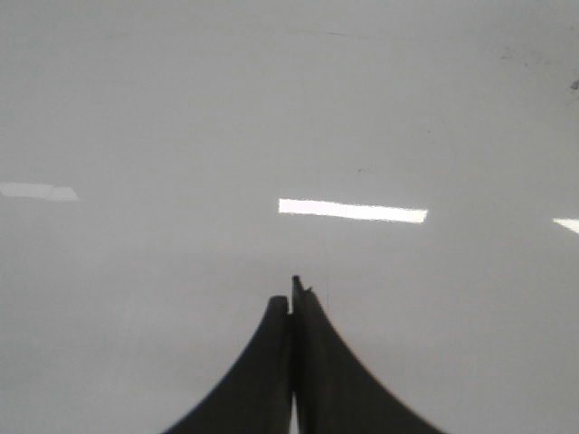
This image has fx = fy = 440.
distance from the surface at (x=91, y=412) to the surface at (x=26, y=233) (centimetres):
13.7
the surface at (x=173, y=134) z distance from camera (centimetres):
32.8
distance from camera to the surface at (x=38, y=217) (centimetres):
32.9
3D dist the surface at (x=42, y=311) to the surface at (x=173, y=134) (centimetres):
15.9
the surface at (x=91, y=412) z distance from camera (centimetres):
31.7
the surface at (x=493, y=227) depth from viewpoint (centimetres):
30.7
